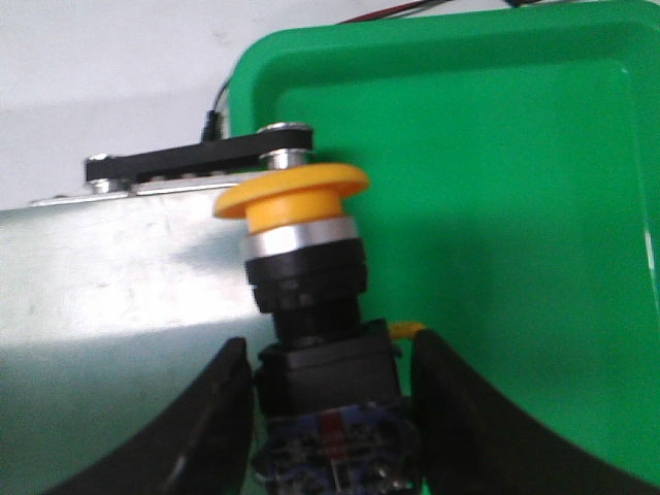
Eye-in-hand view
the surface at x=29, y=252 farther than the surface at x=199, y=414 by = 143 millimetres
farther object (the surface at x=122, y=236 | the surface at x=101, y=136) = The surface at x=101, y=136
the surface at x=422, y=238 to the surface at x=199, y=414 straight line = 229 millimetres
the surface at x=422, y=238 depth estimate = 296 millimetres
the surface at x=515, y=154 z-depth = 304 millimetres
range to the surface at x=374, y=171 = 300 millimetres
